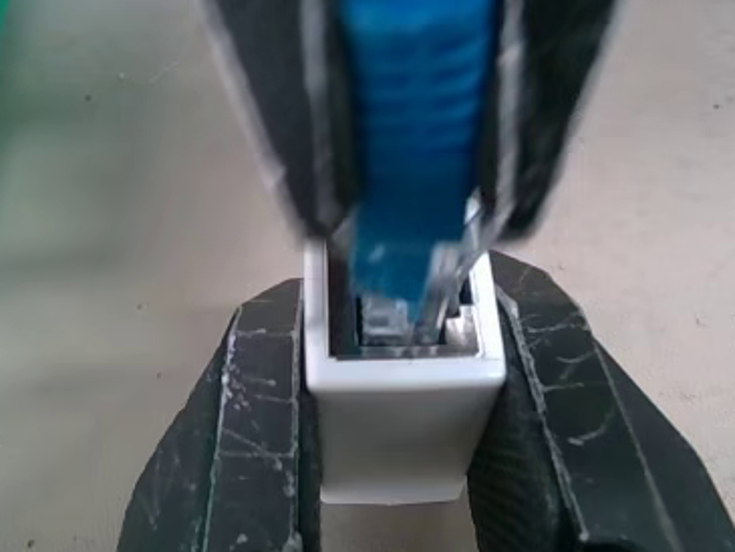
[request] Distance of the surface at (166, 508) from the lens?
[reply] That's 6.2 cm.
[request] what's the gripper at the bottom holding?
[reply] a white rectangular connector housing
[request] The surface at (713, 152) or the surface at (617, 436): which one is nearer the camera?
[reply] Going with the surface at (617, 436).
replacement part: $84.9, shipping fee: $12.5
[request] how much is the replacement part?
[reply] $84.9
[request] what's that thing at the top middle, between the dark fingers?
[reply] a blue cable with a clear plug
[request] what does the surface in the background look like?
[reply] plain, pale beige-grey with small specks
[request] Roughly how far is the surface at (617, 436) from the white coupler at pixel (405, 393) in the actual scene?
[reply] I'd say 1.8 cm.
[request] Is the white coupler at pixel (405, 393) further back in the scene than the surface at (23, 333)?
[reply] no
